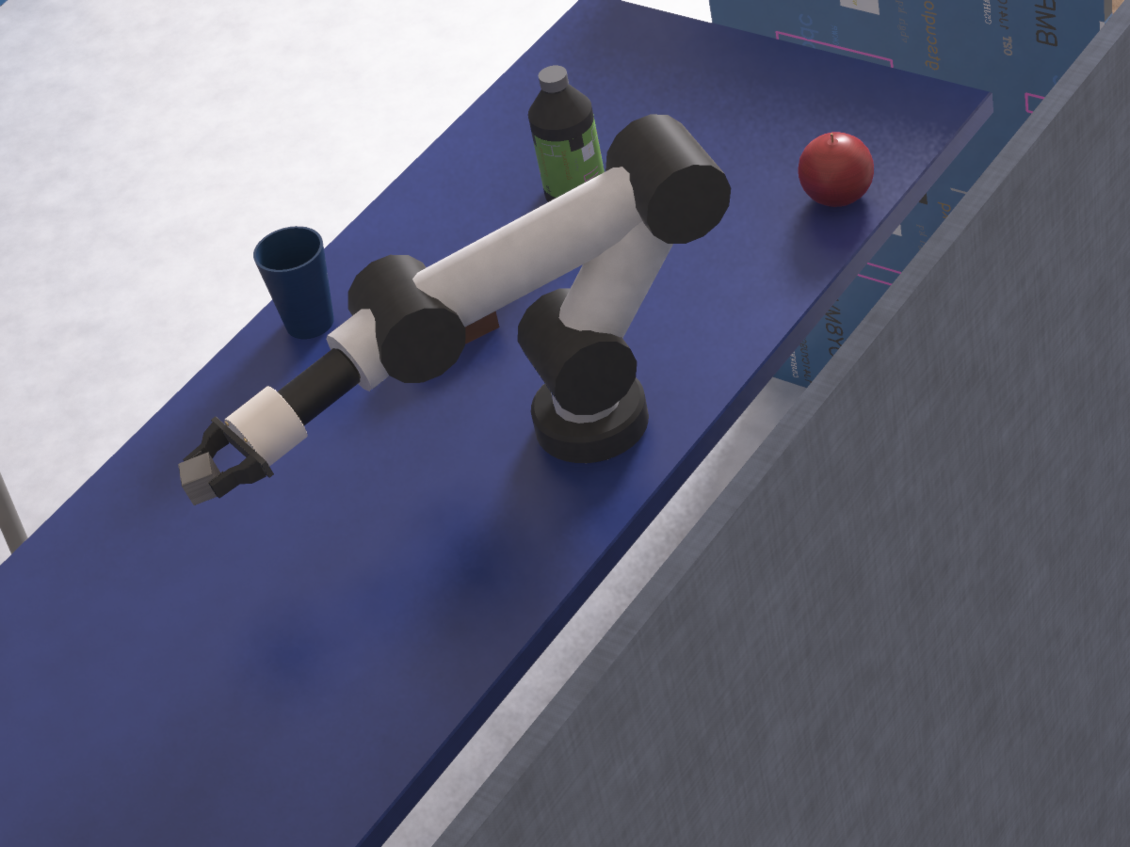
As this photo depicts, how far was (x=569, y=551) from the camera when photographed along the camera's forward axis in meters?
2.521

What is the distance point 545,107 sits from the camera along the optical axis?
2826 mm

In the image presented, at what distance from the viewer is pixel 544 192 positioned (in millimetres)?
2911

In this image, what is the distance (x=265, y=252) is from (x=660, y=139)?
20.11 inches

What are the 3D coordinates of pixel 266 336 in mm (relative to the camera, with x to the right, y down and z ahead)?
(-312, -91, 2825)

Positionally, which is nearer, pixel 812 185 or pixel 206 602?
pixel 206 602

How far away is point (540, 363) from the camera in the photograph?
255.5cm

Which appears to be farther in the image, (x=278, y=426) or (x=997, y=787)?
(x=997, y=787)

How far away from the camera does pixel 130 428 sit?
158.80 inches

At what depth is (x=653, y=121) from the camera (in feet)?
8.182

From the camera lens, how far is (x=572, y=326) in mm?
2537

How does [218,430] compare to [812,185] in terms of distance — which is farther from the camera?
[812,185]

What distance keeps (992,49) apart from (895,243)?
1.280ft

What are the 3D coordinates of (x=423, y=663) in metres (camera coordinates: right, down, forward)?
(-0.128, 0.217, 2.447)

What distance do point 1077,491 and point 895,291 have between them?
20.63 inches

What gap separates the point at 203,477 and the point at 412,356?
22.4cm

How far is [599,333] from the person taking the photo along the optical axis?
2.530 metres
